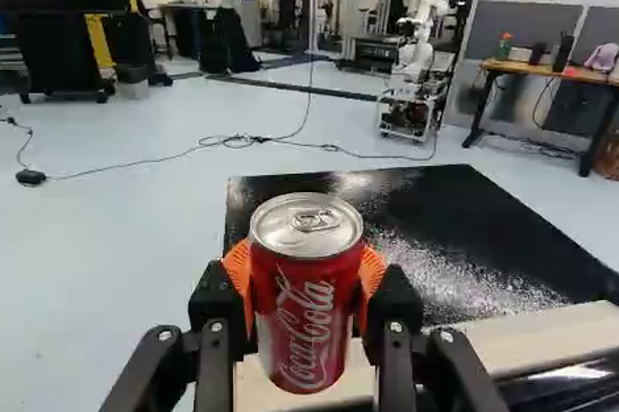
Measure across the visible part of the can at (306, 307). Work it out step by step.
True size ≈ 11.6 cm
Opposite edges: (306, 194), (306, 392)
Apparent size = 392 - 194 = 198 px
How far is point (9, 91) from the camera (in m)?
3.96
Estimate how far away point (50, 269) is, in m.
1.41
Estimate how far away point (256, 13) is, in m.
7.27
